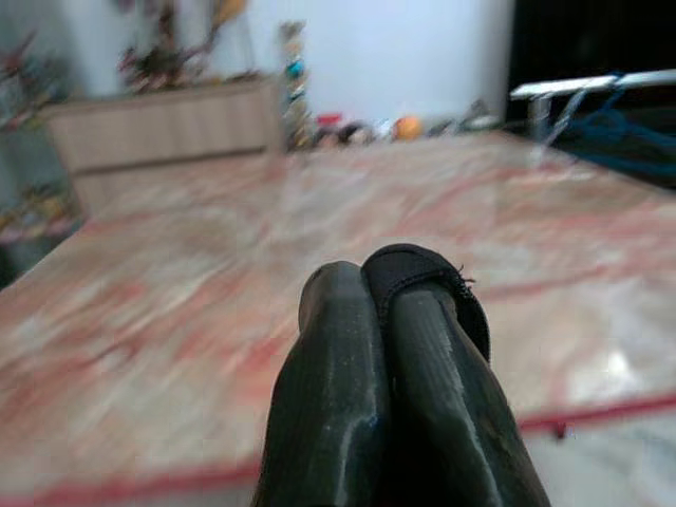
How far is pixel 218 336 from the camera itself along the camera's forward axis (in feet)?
1.149

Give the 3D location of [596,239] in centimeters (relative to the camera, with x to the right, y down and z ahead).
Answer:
(26.8, -1.4, 45.6)

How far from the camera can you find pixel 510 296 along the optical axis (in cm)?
37.0

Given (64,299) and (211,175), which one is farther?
(211,175)

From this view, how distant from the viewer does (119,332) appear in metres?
0.369

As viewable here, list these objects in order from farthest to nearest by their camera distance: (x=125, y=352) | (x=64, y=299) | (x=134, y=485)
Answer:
(x=64, y=299)
(x=125, y=352)
(x=134, y=485)

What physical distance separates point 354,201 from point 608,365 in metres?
0.409

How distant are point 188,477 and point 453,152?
2.547 ft

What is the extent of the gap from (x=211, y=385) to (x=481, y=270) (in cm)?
26.2

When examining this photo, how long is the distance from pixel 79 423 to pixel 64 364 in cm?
7.8

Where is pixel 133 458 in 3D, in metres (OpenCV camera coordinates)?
(-0.120, 0.118, 0.247)

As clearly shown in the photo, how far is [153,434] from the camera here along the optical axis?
262mm

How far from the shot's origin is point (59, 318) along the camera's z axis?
15.66 inches

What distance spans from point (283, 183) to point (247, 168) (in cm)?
13.8

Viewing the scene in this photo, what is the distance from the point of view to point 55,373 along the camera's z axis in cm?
32.4

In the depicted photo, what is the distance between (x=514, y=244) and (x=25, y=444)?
1.449 feet

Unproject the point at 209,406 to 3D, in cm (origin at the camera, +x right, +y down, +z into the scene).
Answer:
(-8.6, 9.9, 27.9)

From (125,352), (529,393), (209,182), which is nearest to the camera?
(529,393)

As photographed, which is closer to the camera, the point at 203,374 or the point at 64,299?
the point at 203,374

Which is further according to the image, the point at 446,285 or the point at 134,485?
the point at 134,485

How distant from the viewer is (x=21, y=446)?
0.861ft

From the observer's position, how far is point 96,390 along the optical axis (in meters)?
0.302

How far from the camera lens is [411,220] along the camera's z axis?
543 millimetres
